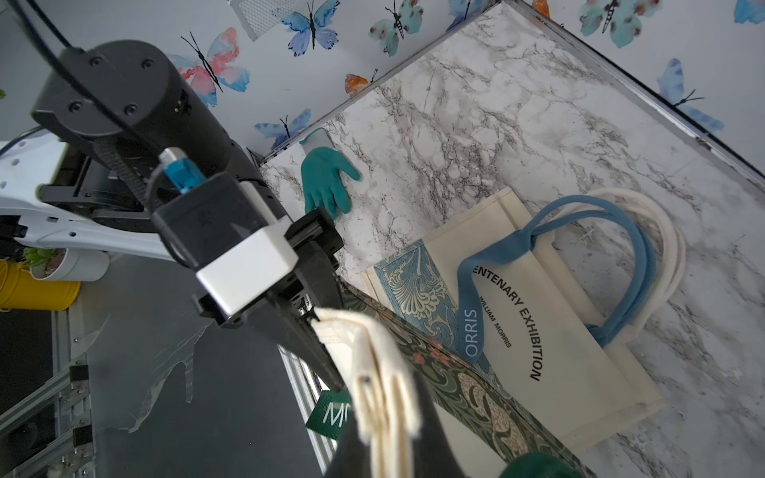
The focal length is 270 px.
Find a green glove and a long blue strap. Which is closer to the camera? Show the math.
Green glove: at (325, 161), depth ≈ 58.9 cm
Long blue strap: at (519, 243), depth ≈ 44.3 cm
Compare the depths: 44.3 < 58.9
Closer to the camera: long blue strap
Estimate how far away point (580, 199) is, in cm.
41.7
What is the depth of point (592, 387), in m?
0.373
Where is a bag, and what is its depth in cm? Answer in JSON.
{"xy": [585, 387], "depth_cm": 37.6}
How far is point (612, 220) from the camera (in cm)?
41.8
